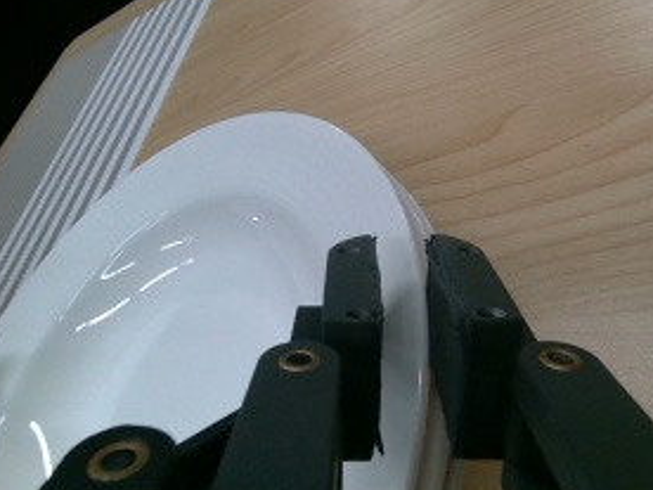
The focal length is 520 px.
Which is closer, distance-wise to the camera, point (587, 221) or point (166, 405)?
point (587, 221)

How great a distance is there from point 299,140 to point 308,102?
11.9cm

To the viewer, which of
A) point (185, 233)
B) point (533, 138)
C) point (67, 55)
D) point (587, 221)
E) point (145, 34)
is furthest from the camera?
point (67, 55)

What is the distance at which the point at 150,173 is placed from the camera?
0.22m

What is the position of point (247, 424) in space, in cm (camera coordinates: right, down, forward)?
(-0.9, 2.0, 5.8)

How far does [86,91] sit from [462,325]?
0.55 m

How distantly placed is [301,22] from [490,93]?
6.80 inches

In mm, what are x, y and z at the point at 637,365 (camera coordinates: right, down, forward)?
(78, 30, 124)

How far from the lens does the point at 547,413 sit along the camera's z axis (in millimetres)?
58

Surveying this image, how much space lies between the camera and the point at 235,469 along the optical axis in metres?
0.05

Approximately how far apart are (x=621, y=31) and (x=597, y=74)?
0.066 ft

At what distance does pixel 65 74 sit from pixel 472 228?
23.64 inches

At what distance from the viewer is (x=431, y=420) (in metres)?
0.08

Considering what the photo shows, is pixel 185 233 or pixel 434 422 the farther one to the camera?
pixel 185 233

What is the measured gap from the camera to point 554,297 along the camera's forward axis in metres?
0.14

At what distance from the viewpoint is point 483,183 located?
18.1cm

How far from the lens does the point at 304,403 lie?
61mm

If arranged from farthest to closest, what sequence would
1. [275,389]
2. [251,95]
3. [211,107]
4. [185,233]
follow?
1. [211,107]
2. [251,95]
3. [185,233]
4. [275,389]

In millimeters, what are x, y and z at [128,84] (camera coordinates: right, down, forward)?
(-174, -143, 467)

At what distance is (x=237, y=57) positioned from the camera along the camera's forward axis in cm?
36.0

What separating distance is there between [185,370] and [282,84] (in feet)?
0.60

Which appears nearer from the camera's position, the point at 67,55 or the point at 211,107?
the point at 211,107

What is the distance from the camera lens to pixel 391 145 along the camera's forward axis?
22.0 cm
